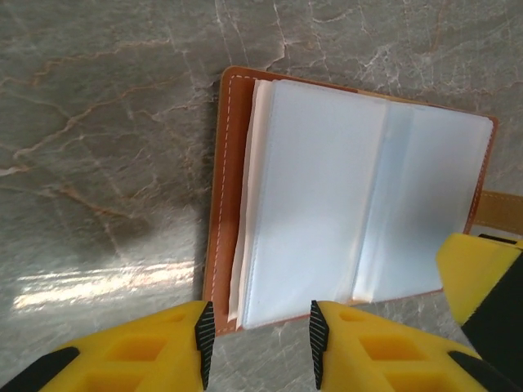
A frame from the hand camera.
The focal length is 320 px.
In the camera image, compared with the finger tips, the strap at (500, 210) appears higher.
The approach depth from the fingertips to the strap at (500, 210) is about 0.091 meters.
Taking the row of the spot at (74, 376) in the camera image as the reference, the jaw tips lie above it.
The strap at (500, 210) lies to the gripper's right.
